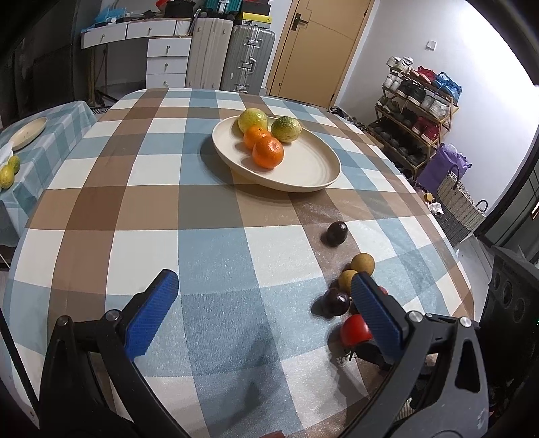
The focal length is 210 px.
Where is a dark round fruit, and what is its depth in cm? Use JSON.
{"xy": [337, 231], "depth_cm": 21.5}
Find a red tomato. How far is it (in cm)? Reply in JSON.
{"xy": [354, 330], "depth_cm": 13.4}
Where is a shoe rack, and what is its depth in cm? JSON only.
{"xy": [418, 81], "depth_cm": 104.7}
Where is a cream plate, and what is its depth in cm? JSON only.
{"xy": [309, 166], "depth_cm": 32.0}
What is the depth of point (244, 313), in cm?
15.0
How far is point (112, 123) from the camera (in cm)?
28.7
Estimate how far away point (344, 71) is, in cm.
203.7
